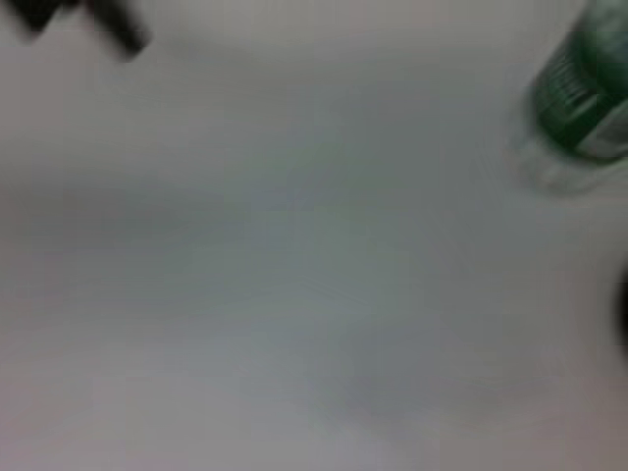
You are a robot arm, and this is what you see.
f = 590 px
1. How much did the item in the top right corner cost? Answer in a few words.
Can't tell from the photo.
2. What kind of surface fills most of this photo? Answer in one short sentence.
It is a plain, pale grey surface.
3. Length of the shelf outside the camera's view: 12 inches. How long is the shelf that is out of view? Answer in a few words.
12 inches
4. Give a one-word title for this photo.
Blurry
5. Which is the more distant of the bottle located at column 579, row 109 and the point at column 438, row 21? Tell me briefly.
Looks like the point at column 438, row 21.
